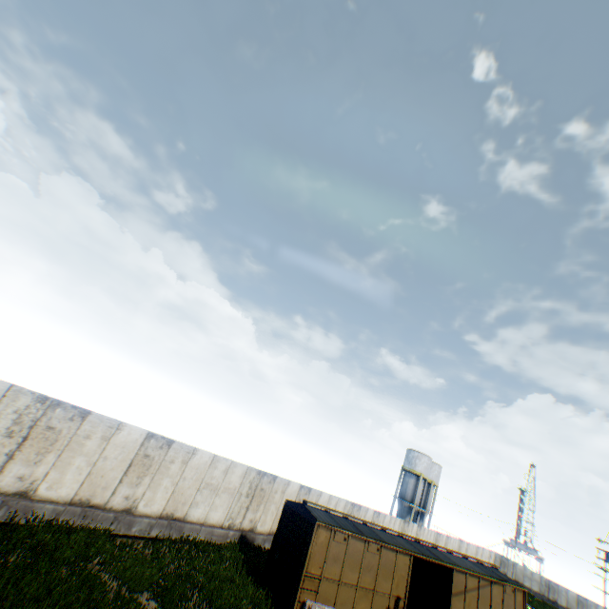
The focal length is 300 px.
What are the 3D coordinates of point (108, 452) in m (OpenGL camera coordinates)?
(-7.46, -5.61, -11.55)

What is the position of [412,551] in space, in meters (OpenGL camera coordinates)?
(4.79, -10.96, -13.52)

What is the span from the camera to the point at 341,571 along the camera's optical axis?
12.0 m

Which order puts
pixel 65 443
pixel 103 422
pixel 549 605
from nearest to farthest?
pixel 65 443 < pixel 103 422 < pixel 549 605

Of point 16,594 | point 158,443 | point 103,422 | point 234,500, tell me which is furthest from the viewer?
point 234,500

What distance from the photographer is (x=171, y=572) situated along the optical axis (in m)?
11.1

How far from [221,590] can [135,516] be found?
4.37 metres

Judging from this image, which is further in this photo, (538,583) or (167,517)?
(538,583)

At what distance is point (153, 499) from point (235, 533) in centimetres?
548

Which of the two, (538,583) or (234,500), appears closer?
(234,500)

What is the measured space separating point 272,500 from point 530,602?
52.6 meters

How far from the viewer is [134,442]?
1222 centimetres

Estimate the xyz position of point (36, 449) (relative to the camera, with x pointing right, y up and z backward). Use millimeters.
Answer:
(-8852, -4795, -10062)

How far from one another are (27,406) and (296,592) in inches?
449

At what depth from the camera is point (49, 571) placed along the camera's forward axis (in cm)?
823

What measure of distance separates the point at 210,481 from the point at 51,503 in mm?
6215

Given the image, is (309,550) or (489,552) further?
(489,552)

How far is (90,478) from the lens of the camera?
1118 centimetres

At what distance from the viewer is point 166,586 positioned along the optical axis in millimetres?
10133

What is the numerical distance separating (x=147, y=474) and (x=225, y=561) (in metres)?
4.86

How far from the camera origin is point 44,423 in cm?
1019

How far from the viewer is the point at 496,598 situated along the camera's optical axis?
14.7 meters

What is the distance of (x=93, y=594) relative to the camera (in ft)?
26.7
